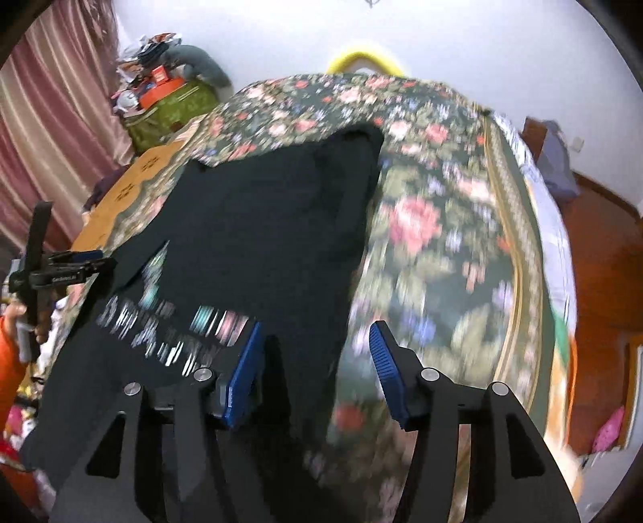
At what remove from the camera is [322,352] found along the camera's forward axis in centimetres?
14.8

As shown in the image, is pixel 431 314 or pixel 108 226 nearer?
pixel 431 314

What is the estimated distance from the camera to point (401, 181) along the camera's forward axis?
0.224 meters

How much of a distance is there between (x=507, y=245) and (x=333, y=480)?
0.232 metres

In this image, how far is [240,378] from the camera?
0.078 metres

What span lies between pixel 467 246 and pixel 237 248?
0.600 ft

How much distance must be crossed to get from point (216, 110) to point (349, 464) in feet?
2.475

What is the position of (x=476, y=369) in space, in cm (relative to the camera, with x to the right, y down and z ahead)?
(10.5, 6.6, 12.5)

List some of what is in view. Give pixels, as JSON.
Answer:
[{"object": "orange sleeve", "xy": [10, 362]}, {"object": "yellow hoop", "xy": [364, 60]}]

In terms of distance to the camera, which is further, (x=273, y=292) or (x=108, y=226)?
(x=108, y=226)

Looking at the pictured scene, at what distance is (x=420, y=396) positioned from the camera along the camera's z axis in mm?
65

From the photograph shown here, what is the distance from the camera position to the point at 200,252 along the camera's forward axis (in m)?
0.191

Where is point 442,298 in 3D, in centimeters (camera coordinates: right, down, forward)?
(9.1, 2.2, 15.8)

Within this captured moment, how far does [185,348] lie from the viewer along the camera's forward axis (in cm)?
16.2

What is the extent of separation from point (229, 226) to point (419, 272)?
0.512 feet

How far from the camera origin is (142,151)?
4.452 feet

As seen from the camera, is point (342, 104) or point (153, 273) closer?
point (153, 273)

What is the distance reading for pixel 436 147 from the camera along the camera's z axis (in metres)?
0.325
